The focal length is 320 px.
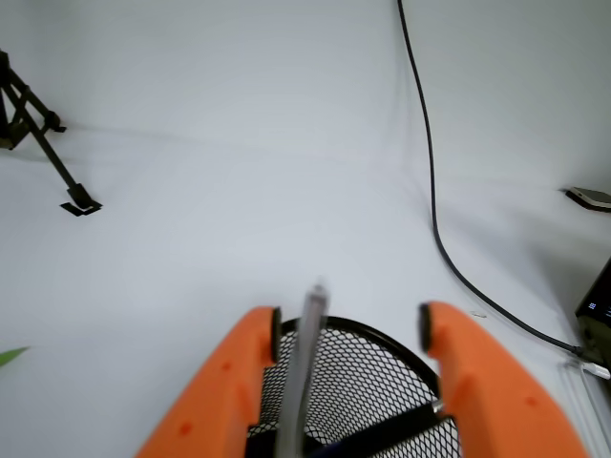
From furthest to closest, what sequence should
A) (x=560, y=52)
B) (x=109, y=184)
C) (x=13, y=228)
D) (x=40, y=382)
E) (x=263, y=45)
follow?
(x=560, y=52), (x=263, y=45), (x=109, y=184), (x=13, y=228), (x=40, y=382)

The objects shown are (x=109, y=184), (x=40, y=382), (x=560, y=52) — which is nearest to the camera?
(x=40, y=382)

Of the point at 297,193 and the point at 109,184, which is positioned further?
the point at 297,193

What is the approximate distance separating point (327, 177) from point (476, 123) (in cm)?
31.7

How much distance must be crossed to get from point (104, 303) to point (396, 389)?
0.197m

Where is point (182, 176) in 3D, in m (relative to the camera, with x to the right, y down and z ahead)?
(-0.153, -0.066, 0.374)

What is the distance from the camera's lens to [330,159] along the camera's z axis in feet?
1.744

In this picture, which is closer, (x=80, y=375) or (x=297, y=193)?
(x=80, y=375)

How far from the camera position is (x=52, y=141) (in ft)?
1.162

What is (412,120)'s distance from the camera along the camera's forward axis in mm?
545

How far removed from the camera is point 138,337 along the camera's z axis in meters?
0.211

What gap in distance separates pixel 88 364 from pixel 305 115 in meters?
0.403

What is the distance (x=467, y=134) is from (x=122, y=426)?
0.639 m

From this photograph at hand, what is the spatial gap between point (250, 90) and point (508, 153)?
524 millimetres

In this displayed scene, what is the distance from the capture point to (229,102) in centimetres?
43.7

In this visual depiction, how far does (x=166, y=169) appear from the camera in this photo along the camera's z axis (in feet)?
1.237

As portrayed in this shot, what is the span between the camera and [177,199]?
33.8 centimetres

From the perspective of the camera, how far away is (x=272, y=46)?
1.363ft

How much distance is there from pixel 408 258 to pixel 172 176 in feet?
0.939

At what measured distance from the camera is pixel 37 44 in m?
0.339

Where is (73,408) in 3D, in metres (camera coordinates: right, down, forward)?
(-0.128, 0.092, 0.169)

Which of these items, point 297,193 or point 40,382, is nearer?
point 40,382

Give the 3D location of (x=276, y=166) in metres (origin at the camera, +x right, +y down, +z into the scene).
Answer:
(-0.056, -0.097, 0.459)
